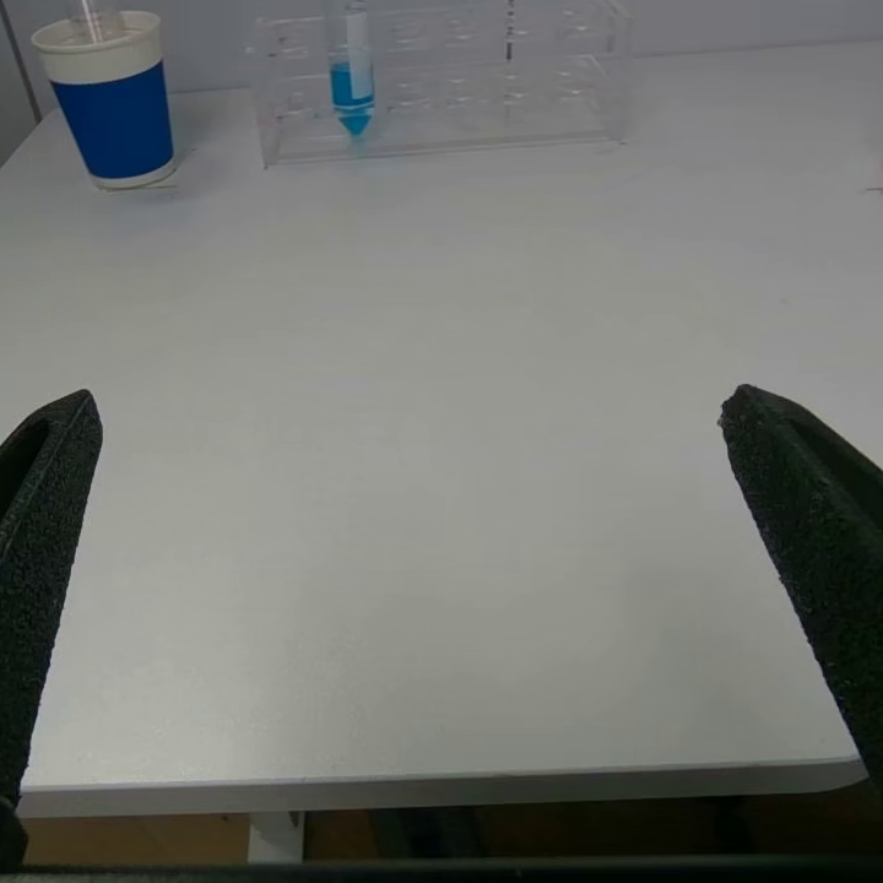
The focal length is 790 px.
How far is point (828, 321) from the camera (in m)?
0.348
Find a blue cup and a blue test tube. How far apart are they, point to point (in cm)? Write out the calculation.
Blue cup: pixel (112, 104), depth: about 48.3 cm
Blue test tube: pixel (352, 74), depth: about 51.0 cm
Difference in the image plane: about 15.0 cm
Depth difference = 51.0 - 48.3 = 2.7 cm
Distance = sqrt(difference in the image plane^2 + depth difference^2) = sqrt(15.0^2 + 2.7^2) = 15.2 cm
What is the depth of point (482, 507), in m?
0.282
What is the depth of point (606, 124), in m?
0.527
